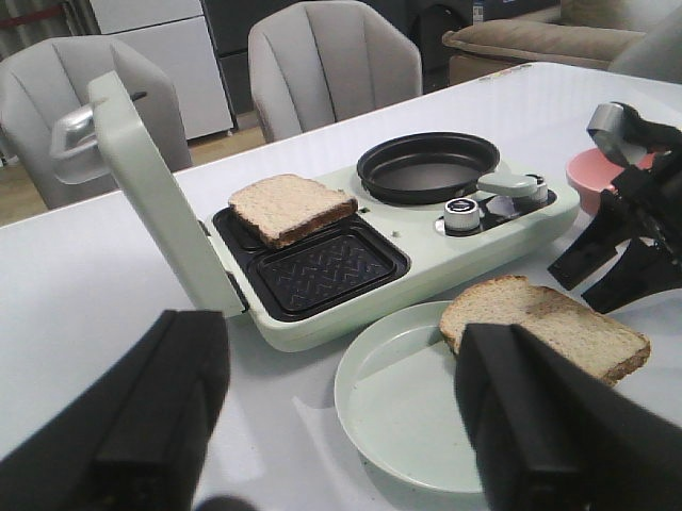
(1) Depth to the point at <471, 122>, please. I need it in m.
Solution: 0.904 m
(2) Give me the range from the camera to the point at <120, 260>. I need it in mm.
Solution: 673 mm
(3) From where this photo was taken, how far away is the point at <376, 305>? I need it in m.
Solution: 0.449 m
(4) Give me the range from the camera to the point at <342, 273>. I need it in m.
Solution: 0.478 m
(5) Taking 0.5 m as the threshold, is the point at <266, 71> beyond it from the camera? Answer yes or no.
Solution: yes
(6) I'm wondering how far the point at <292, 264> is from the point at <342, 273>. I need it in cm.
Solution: 5.4 cm
